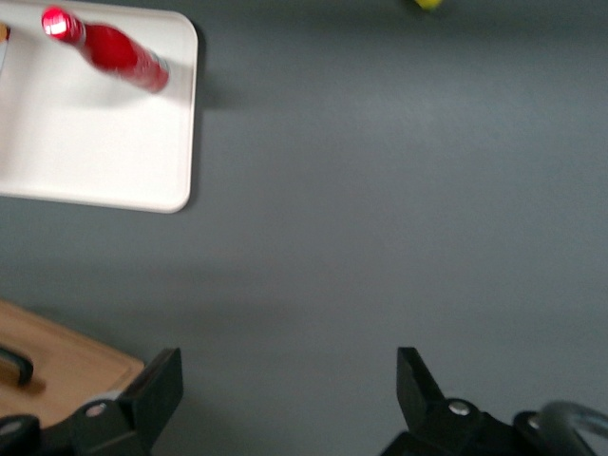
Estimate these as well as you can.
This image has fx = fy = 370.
Depth to the tray at x=86, y=143, please. [m] Round it.
0.52 m.
Which one's nearer, pixel x=452, y=388 or pixel x=145, y=429?
Pixel x=145, y=429.
How much distance separates the camera from pixel x=15, y=25 in m? Round it.
0.50 m.
